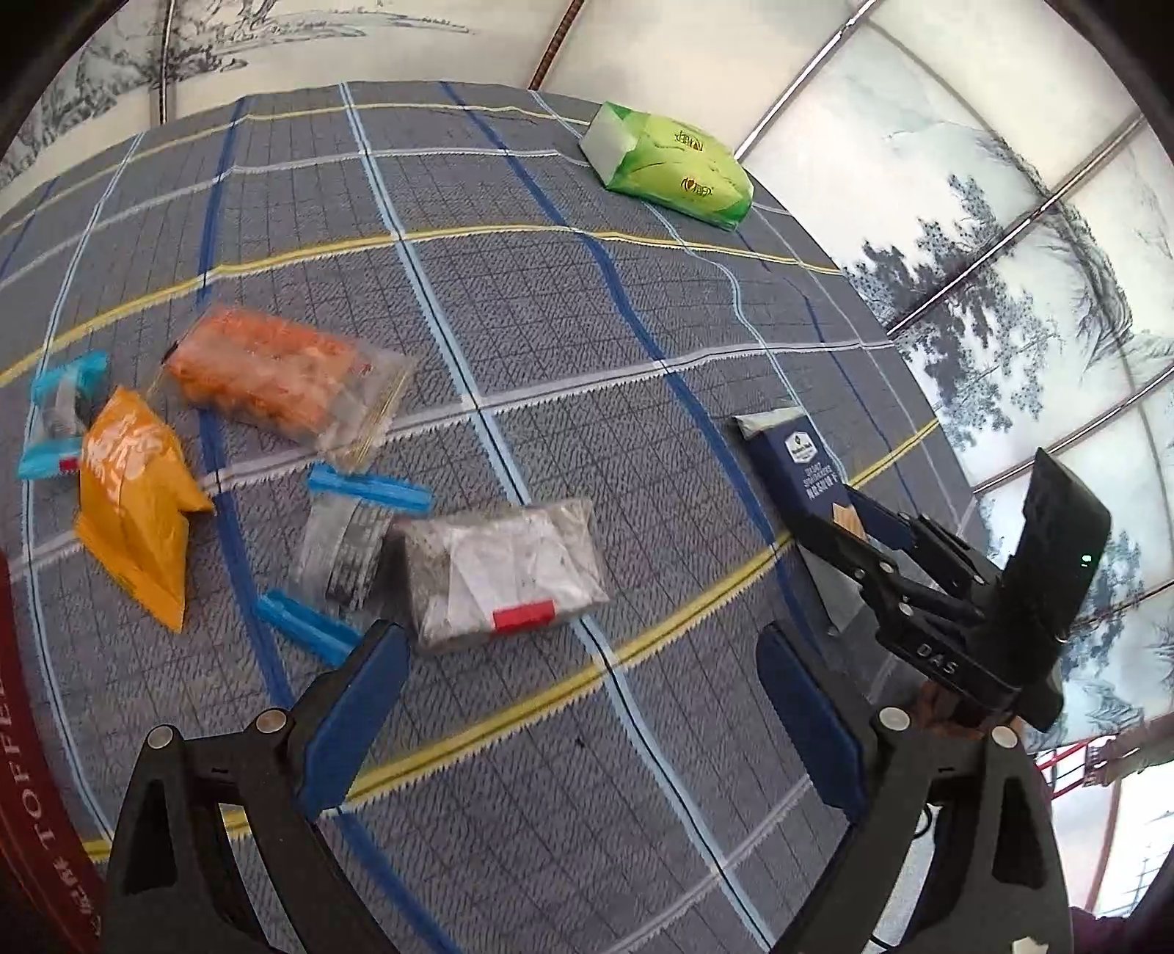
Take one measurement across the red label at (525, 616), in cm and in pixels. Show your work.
Physical size ≈ 1.8 cm
Edge pixels: (493, 624), (555, 609)
Size in pixels = √((555 − 493)² + (624 − 609)²) = 64 px
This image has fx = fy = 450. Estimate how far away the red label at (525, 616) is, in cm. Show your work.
Depth = focal length × physical size / size in pixels = 450 × 1.8 / 64 = 12.7 cm
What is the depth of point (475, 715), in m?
0.128
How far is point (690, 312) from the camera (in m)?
0.255
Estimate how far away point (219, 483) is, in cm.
11.7
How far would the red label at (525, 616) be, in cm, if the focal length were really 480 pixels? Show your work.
Depth = focal length × physical size / size in pixels = 480 × 1.8 / 64 = 13.5 cm
